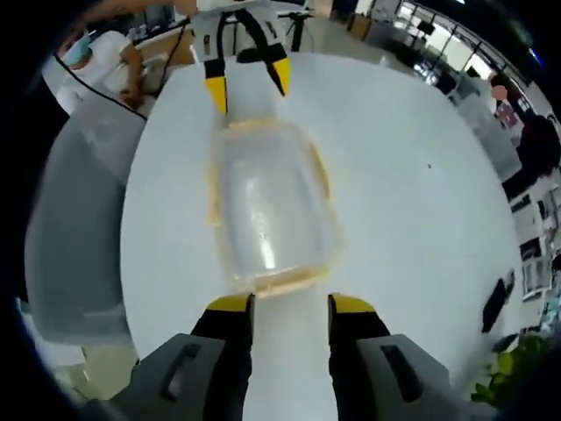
Any idea how far the point at <276, 103> is from the container at <266, 207>?

21.9 cm

Which has the larger distance to the camera, the point at <385, 287> or the point at <173, 321>?

the point at <385, 287>

How far does the container at <266, 207> lie from the point of view of this shot?

23.5 cm

Along the viewing direction, how far away is the point at <198, 206>?

22.8 cm

